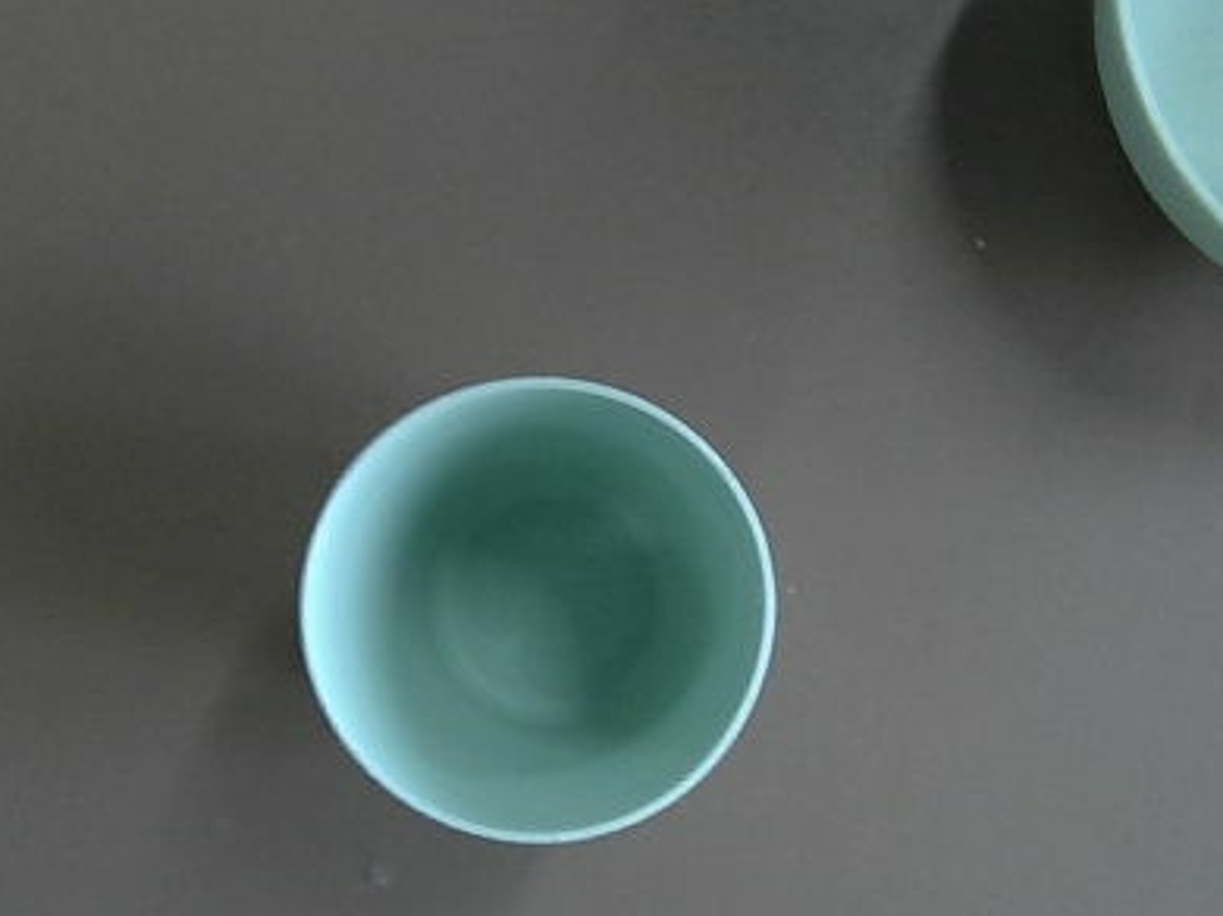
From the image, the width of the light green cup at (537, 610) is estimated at 3.0 in.
